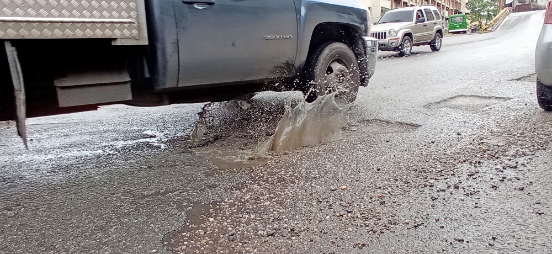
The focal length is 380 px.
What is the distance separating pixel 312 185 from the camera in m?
2.84

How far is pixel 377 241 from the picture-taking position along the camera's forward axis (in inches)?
82.2

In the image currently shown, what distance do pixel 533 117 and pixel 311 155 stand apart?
2634 millimetres

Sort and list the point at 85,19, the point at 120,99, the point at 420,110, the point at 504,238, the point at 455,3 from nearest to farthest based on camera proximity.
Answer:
the point at 504,238 → the point at 85,19 → the point at 120,99 → the point at 420,110 → the point at 455,3

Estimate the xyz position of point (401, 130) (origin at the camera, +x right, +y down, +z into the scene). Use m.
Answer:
(1.38, 0.03, 4.23)

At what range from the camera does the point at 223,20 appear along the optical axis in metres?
3.29

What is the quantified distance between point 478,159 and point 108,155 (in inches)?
134

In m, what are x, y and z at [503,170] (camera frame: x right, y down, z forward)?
(1.73, 0.33, 2.94)

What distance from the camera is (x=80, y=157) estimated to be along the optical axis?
3764 millimetres

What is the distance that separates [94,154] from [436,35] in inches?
641

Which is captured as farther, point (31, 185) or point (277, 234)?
point (31, 185)

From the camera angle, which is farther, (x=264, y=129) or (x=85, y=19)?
(x=264, y=129)

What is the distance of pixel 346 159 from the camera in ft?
11.1

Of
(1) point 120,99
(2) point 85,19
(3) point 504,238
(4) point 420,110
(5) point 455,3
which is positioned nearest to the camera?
(3) point 504,238

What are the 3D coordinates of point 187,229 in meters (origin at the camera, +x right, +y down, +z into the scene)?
(-0.52, 0.61, 2.29)

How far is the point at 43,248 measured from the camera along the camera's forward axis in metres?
2.14

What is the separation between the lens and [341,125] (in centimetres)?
440

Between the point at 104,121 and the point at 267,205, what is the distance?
3.74 meters

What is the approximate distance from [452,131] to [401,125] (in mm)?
566

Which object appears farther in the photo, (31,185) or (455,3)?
(455,3)

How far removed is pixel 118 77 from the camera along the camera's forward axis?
9.77 feet

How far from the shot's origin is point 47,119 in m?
5.61

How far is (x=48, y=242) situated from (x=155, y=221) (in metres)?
0.59
